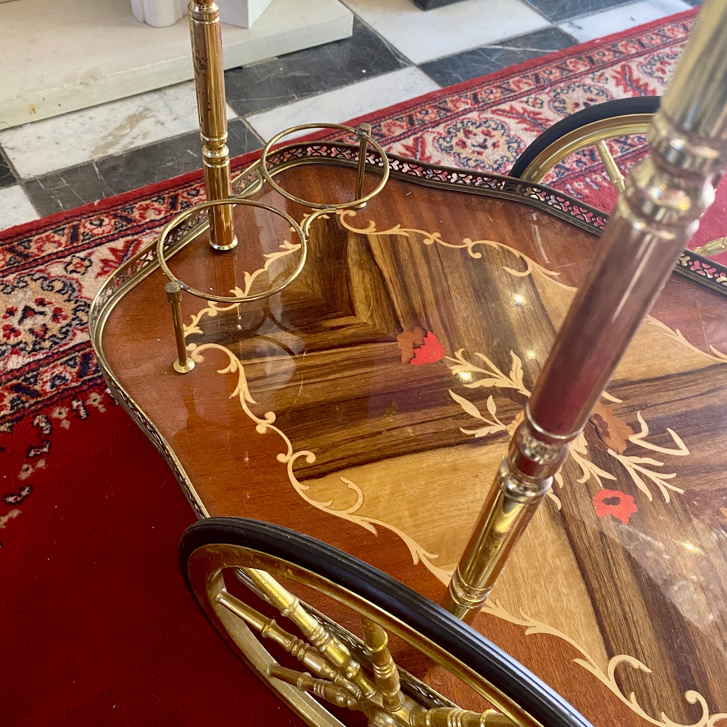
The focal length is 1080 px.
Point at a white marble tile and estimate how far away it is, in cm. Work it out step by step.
Pixel: (344, 102)
Opposite edges: (253, 127), (430, 79)
Apparent span = sqrt((430 - 253)^2 + (127 - 79)^2) = 183 px
Real span: about 23.8 cm
Distance from the camera = focal length * real span / apparent span = 1080 * 23.8 / 183 = 140.5 cm
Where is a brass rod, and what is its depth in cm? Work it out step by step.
Pixel: (179, 328)
Opposite edges: (172, 280), (184, 373)
Apparent span = sqrt((184 - 172)^2 + (373 - 280)^2) = 94 px
Real span: about 6.7 cm
Distance from the camera = focal length * real span / apparent span = 1080 * 6.7 / 94 = 77.0 cm
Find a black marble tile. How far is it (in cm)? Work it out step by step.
Pixel: (130, 171)
Opposite edges: (30, 197), (252, 134)
Apparent span = sqrt((252 - 30)^2 + (197 - 134)^2) = 231 px
Real span: about 26.8 cm
Distance from the camera = focal length * real span / apparent span = 1080 * 26.8 / 231 = 125.3 cm
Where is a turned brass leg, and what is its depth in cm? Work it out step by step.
Pixel: (504, 516)
Opposite edges: (455, 615), (548, 437)
Apparent span = sqrt((548 - 455)^2 + (615 - 437)^2) = 201 px
Real span: about 10.5 cm
Distance from the camera = focal length * real span / apparent span = 1080 * 10.5 / 201 = 56.4 cm
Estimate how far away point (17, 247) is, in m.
1.139
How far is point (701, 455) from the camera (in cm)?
77.6
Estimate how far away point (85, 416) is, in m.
1.006
